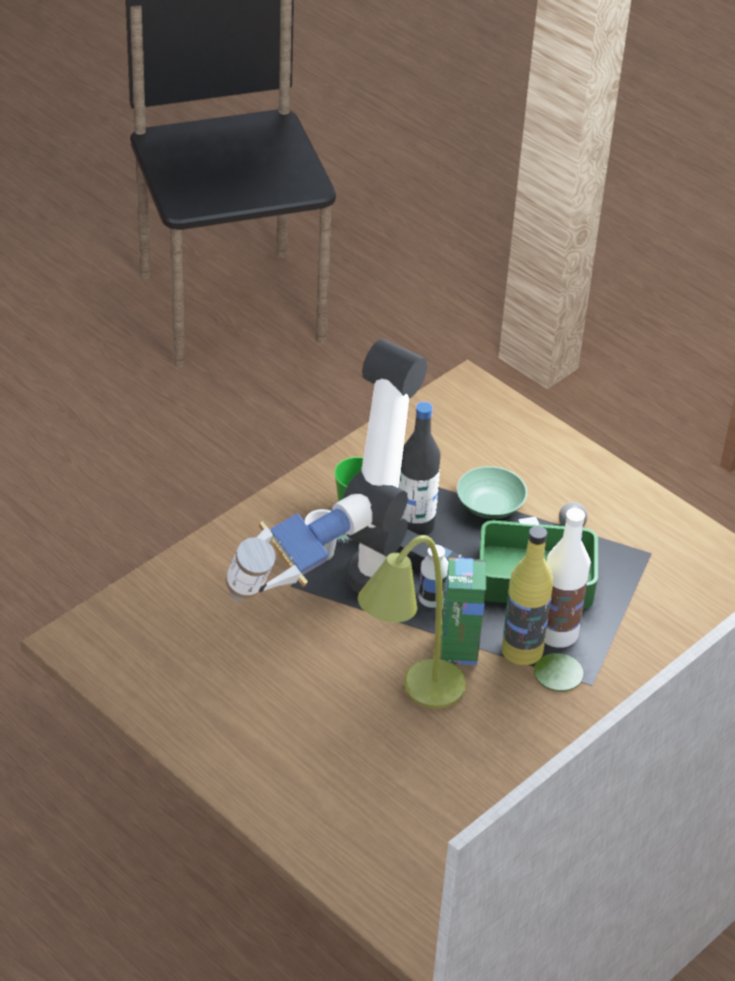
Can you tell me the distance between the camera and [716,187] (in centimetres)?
611.3

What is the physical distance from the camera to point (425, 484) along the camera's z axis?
3.983 metres

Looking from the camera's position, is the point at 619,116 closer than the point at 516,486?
No

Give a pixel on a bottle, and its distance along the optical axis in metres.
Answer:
(429, 579), 3.898 metres

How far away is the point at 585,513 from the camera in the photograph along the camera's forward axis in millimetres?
4083

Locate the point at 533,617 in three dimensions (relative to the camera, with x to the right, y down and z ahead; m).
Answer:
(0.295, 0.225, 3.765)

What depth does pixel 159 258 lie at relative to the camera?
575.7 cm

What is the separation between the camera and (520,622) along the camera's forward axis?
377.8 cm

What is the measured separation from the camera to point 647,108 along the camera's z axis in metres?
6.399

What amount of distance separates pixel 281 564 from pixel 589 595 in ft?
1.908

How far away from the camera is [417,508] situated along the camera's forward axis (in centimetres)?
402.4

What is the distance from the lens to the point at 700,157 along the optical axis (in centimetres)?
622.0

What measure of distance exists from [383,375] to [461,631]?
1.623 feet

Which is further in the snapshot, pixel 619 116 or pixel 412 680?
pixel 619 116

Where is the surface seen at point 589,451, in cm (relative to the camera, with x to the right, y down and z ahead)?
(44.8, -7.8, 428.4)

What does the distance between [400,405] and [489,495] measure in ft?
1.908

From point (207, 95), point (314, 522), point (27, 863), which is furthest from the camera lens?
point (207, 95)

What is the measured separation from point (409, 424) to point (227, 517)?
0.458 m
